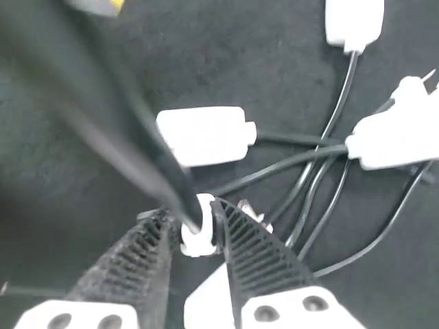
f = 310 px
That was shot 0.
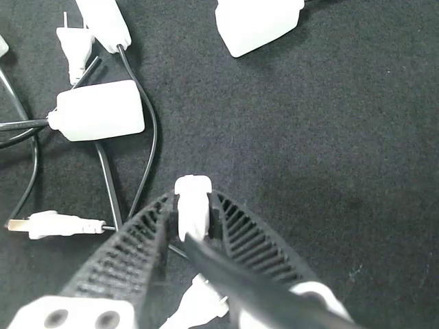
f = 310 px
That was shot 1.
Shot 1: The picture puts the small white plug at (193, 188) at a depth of 13.5 cm.
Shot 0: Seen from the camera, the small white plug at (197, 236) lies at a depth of 12.0 cm.
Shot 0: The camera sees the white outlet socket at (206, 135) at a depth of 17.3 cm.
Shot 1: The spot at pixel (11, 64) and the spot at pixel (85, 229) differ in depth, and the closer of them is the spot at pixel (85, 229).
